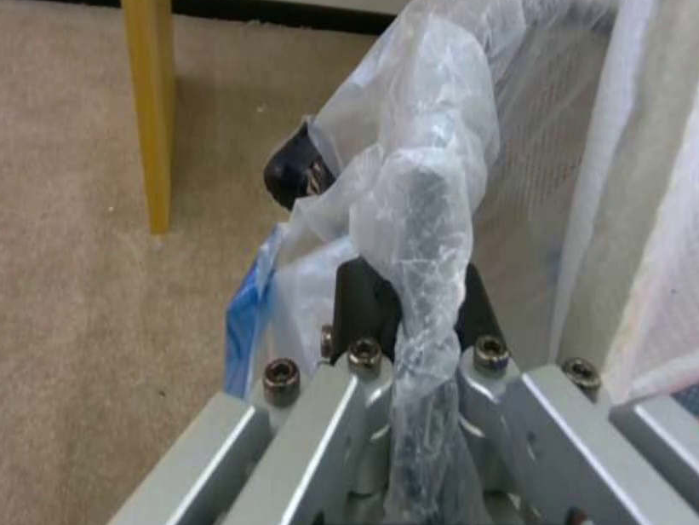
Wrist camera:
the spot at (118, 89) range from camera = 827mm.
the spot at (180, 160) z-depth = 733mm.
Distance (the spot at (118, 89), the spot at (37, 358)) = 493mm.
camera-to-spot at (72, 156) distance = 691mm.
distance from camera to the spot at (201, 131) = 796mm.
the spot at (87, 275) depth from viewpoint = 557mm.
